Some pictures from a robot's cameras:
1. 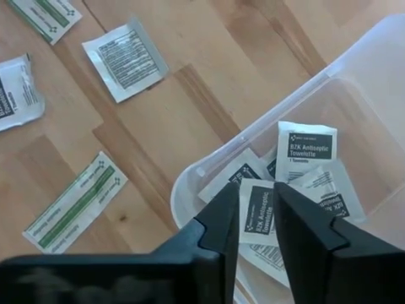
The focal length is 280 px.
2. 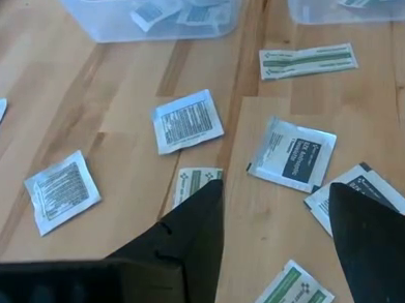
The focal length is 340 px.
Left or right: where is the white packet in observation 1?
left
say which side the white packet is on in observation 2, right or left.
left
